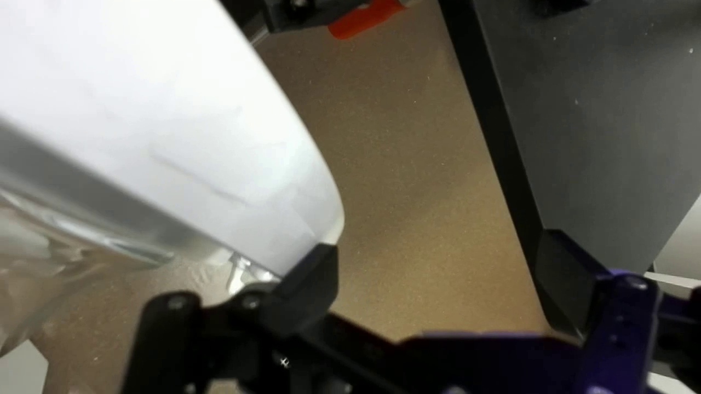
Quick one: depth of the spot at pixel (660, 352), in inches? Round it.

4 inches

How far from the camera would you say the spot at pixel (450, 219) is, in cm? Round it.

115 centimetres

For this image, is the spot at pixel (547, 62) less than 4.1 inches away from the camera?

No

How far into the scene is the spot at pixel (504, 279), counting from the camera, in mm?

1304 millimetres

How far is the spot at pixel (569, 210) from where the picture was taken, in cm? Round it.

18 centimetres

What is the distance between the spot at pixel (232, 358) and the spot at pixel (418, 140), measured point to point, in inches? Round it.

39 inches

